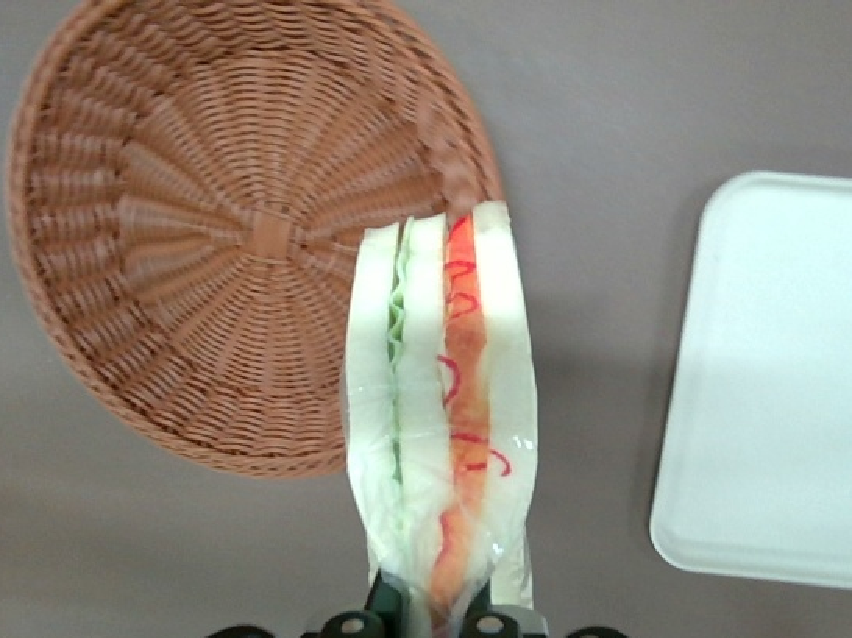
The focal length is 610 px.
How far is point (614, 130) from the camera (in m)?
0.368
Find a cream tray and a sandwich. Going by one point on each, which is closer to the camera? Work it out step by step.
Cream tray: pixel (830, 390), depth ≈ 39.5 cm
Sandwich: pixel (443, 423), depth ≈ 15.1 cm
Depths: 15.1 < 39.5
Closer to the camera: sandwich
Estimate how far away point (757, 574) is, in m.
0.424
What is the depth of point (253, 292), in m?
0.395
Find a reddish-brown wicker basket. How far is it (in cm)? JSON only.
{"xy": [186, 265], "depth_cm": 39.6}
